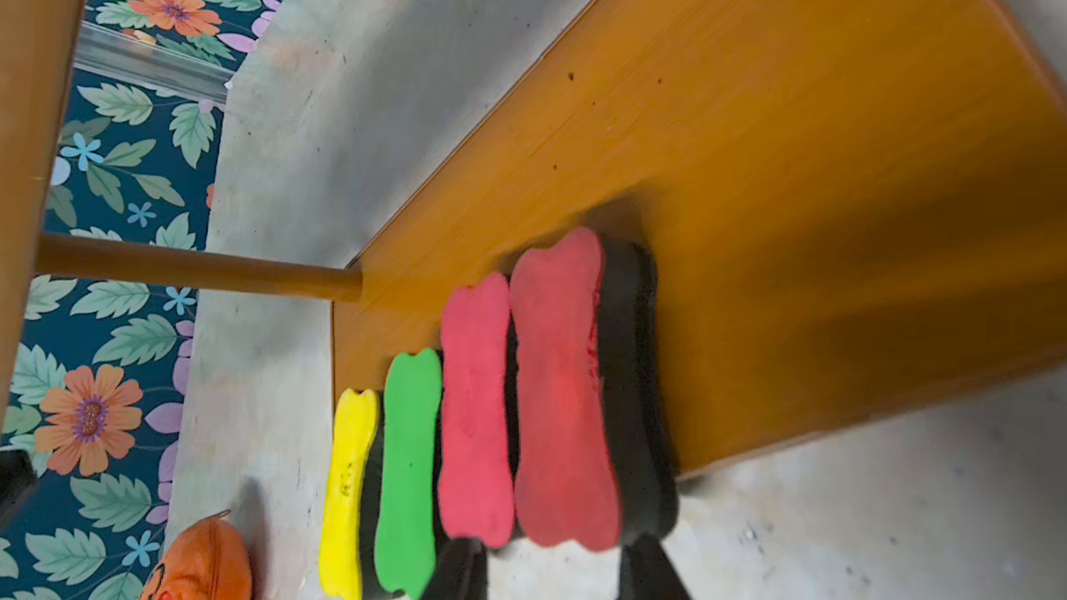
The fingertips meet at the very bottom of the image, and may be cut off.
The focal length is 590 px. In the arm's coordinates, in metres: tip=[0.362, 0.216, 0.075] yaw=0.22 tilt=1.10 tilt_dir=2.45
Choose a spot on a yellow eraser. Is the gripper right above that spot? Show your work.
Yellow eraser: at (357, 406)
Going straight down, the gripper lands at: (758, 531)
Gap right in the image ≈ -0.152 m
Gap up in the image ≈ 0.030 m
Image right, in the arm's axes = (cos(yaw), sin(yaw)) = (cos(0.22), sin(0.22)) = (0.976, 0.218)
Image up, in the arm's axes = (-sin(yaw), cos(yaw)) = (-0.218, 0.976)
Move = gap right × image right + gap up × image up = -0.152 × (0.976, 0.218) + 0.030 × (-0.218, 0.976) = (-0.155, -0.004) m
New position = tip + move = (0.362, 0.216) + (-0.155, -0.004) = (0.207, 0.212) m
Length of the move = √((-0.155)² + (-0.004)²) = 0.155 m
Lined up (within 0.02 m)? 0.155 ≥ 0.02, so no
